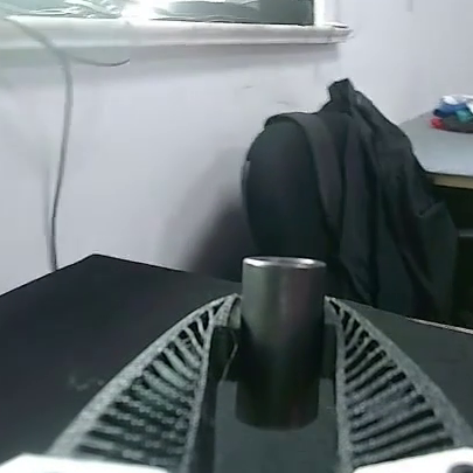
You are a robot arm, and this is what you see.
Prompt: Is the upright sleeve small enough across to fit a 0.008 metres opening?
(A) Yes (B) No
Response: B

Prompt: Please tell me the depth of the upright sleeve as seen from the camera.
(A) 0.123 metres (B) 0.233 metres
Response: A

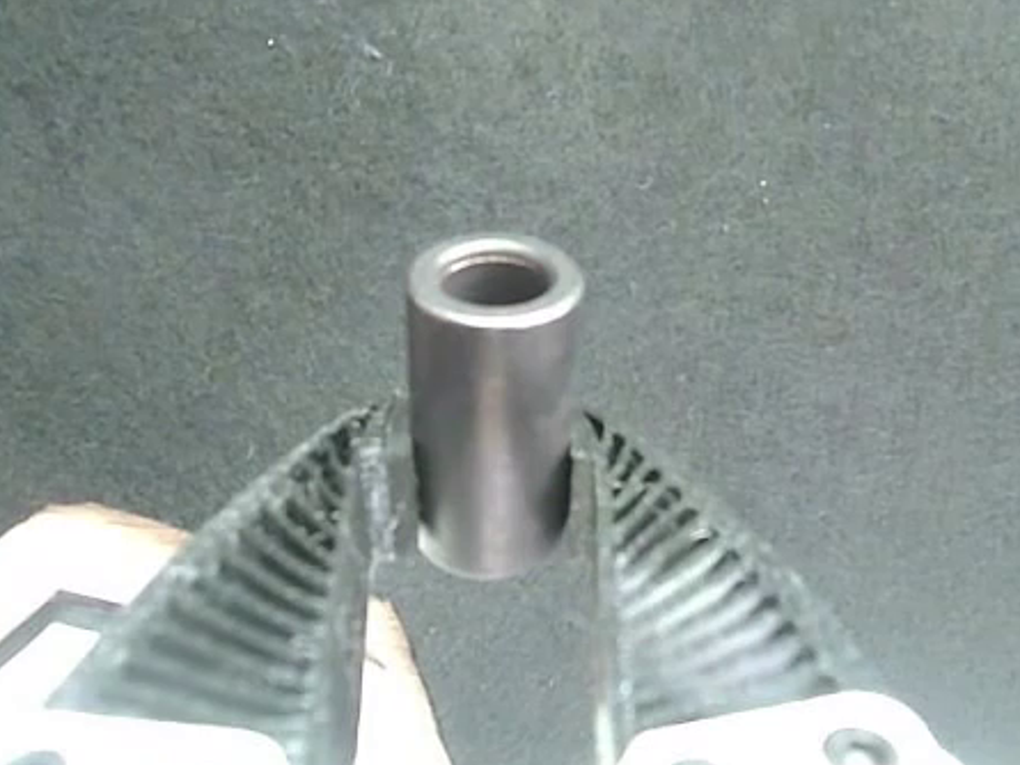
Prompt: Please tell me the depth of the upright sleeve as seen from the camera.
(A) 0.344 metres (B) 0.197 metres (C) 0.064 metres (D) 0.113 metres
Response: D

